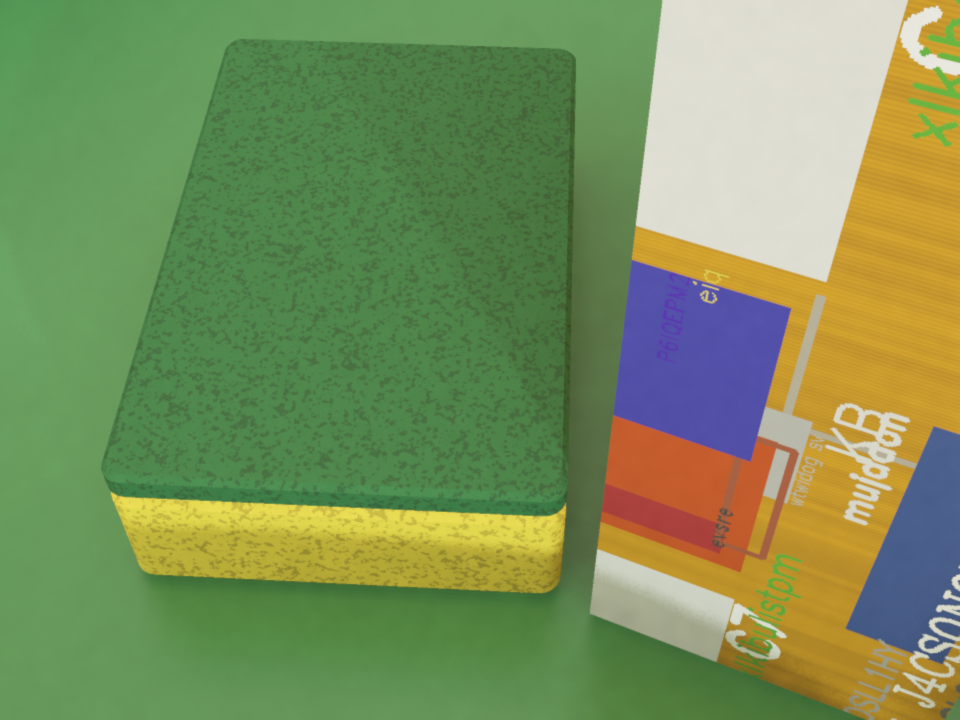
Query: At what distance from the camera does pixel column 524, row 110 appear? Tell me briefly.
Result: It's roughly 258 millimetres from the lens.
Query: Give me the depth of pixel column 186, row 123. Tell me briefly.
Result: Approximately 303 millimetres.
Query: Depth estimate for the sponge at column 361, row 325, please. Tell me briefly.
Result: It's 222 millimetres away.
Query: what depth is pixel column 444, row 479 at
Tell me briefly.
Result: Estimated at 201 millimetres.
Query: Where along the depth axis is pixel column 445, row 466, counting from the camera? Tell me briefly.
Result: It's about 203 millimetres away.
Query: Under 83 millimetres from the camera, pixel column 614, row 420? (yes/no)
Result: no
